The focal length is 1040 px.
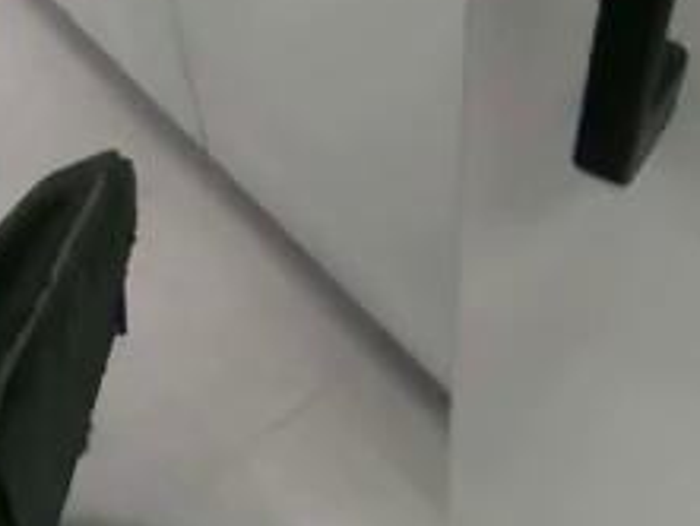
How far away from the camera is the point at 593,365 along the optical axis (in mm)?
412

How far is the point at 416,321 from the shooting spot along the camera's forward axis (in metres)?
0.646

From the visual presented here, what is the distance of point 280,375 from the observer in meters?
0.848

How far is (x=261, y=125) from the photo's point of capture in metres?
0.659

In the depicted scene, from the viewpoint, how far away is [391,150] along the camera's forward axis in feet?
1.745

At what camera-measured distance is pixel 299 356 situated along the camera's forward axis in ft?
2.815

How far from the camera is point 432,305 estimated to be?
615 mm

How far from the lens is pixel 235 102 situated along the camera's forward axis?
0.675 meters

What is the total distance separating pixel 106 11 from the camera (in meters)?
0.805
